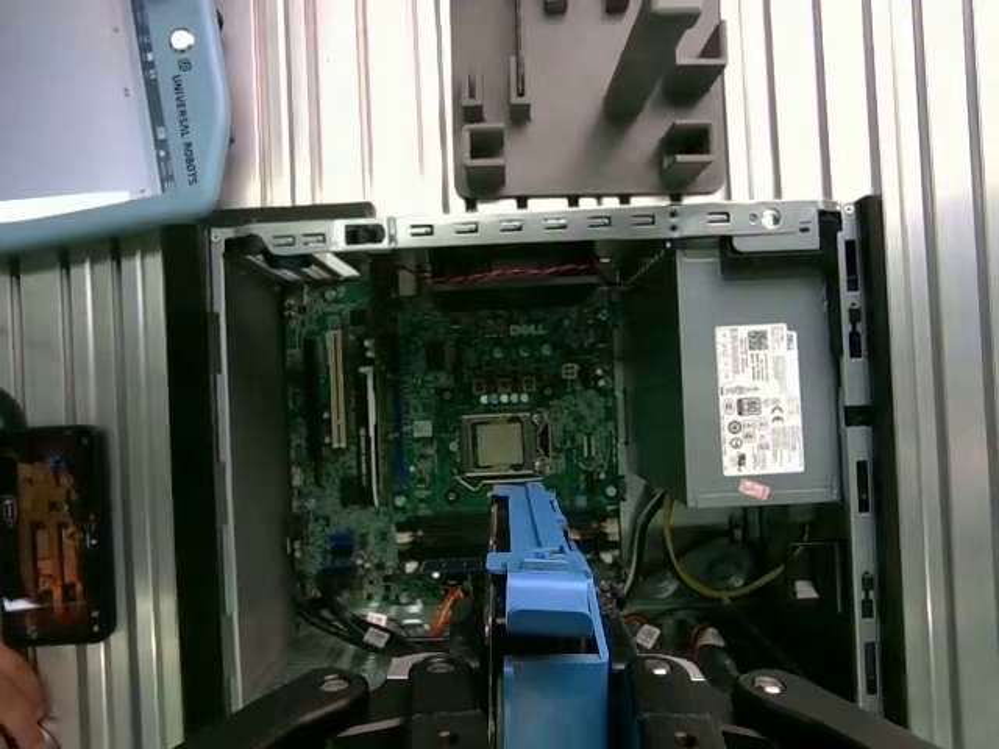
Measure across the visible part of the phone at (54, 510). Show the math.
Real size ≈ 16.3 cm
Edge pixels: (51, 428), (59, 643)
Size in pixels = √((59 − 51)² + (643 − 428)²) = 215 px
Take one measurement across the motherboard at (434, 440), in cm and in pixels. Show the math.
Real size ≈ 24.2 cm
Edge pixels: (291, 444), (617, 435)
Size in pixels = √((617 − 291)² + (444 − 435)²) = 326 px
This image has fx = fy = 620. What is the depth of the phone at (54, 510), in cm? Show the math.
Depth = focal length × real size ÷ size in pixels = 620 × 16.3 ÷ 215 = 47.0 cm
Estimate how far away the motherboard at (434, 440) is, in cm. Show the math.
Depth = focal length × real size ÷ size in pixels = 620 × 24.2 ÷ 326 = 46.0 cm
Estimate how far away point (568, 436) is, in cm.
45.9
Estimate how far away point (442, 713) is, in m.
0.096
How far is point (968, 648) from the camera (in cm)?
47.5
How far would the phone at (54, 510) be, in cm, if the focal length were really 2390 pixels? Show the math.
Depth = focal length × real size ÷ size in pixels = 2390 × 16.3 ÷ 215 = 181.2 cm
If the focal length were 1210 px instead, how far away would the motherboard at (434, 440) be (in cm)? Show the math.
Depth = focal length × real size ÷ size in pixels = 1210 × 24.2 ÷ 326 = 89.8 cm
